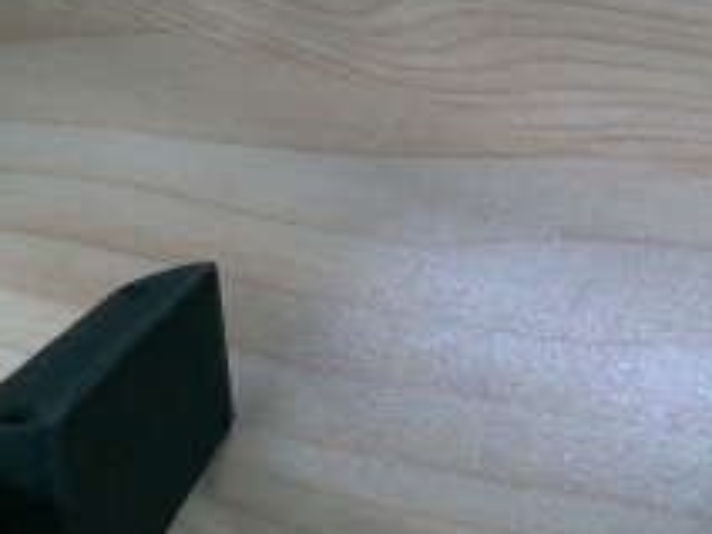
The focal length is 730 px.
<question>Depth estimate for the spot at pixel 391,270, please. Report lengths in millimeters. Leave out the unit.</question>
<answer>69</answer>
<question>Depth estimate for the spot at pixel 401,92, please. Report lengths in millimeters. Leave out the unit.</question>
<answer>79</answer>
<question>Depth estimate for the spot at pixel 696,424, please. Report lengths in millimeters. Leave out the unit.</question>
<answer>59</answer>
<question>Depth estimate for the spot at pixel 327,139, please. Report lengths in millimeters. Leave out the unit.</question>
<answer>77</answer>
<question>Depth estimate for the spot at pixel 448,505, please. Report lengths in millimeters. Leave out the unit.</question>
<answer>58</answer>
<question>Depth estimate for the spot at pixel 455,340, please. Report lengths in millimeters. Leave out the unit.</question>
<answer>65</answer>
